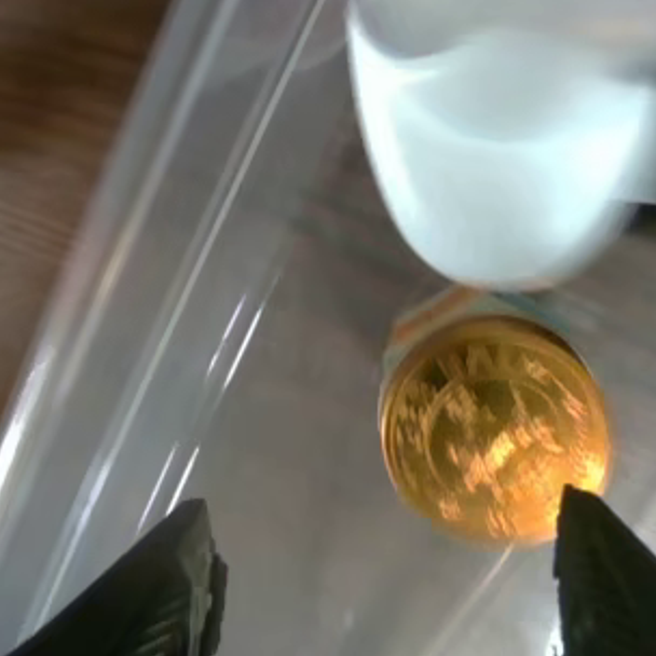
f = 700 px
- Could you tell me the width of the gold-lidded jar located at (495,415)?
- It measures about 1.5 inches.
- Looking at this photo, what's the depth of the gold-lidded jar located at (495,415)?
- Its depth is about 4.7 inches.
